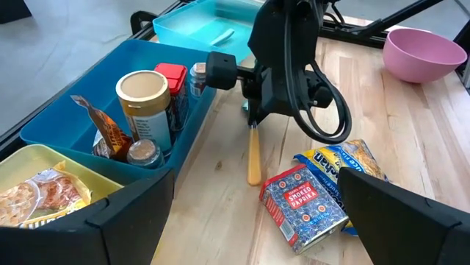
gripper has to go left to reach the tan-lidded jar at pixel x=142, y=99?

Yes.

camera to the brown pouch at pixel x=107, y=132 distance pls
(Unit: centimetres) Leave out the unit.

25.8

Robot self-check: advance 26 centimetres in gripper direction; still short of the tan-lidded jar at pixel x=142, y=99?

No.

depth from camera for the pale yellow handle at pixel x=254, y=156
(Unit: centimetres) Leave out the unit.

35.5

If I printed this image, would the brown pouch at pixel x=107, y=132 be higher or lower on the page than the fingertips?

Higher.

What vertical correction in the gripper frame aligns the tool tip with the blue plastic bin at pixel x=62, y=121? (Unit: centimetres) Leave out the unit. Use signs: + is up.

-3.8

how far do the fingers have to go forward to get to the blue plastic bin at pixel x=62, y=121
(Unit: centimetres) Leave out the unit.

21.7

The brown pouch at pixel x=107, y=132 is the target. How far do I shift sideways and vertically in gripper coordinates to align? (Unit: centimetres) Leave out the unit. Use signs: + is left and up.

(15.2, -3.0)

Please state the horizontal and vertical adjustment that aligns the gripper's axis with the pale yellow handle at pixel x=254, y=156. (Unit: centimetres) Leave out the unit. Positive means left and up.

(-1.5, -9.6)

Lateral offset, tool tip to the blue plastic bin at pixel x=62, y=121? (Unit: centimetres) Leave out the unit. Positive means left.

25.5

